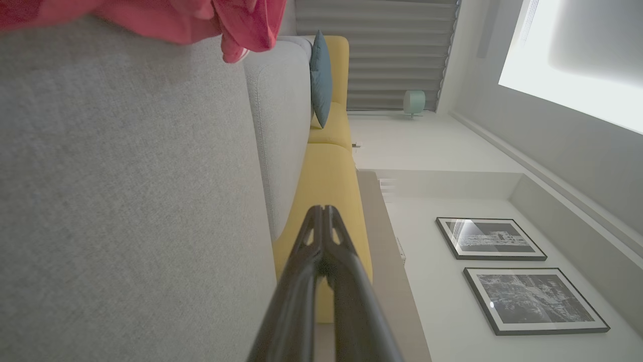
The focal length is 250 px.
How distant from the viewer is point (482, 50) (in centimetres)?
304.2

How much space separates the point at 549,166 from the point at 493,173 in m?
0.48

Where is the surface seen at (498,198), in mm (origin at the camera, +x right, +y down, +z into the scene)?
(1634, 64, 2228)

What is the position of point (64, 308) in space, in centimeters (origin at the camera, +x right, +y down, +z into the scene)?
(-13.0, 5.9, 11.6)

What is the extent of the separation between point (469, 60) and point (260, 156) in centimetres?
387.5

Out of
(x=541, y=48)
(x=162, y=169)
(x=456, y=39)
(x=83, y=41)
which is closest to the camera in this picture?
(x=83, y=41)

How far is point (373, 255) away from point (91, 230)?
49.31 inches

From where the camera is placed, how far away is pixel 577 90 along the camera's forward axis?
1829 mm

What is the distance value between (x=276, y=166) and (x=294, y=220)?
1.177 ft

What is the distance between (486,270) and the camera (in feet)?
4.94

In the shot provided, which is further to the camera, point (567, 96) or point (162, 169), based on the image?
point (567, 96)

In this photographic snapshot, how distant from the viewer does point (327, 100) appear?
1848 mm

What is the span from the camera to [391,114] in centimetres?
361.2

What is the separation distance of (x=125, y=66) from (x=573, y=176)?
8.741ft

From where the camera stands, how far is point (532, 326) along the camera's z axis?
3.920 feet

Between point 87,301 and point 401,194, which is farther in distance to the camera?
point 401,194

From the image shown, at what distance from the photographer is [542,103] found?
2131 mm

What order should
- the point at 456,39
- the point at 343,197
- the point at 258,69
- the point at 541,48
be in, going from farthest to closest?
the point at 456,39, the point at 541,48, the point at 343,197, the point at 258,69

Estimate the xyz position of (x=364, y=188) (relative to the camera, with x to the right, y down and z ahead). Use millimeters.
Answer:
(325, -27, 1861)

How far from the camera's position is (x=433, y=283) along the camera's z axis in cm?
146.2

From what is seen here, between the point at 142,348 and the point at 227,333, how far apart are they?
141mm

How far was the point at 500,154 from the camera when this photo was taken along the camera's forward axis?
2.44 m

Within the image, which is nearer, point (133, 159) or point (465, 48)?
point (133, 159)
